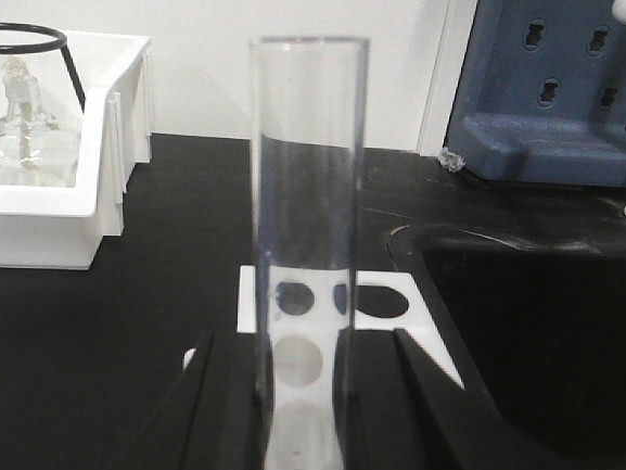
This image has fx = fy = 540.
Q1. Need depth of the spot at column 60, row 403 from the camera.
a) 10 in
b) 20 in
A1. a

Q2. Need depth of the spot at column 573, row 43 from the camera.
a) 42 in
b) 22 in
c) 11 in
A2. b

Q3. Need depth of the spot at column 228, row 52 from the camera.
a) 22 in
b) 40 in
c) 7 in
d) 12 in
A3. a

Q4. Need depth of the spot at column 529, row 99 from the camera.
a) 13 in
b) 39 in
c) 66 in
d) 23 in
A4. d

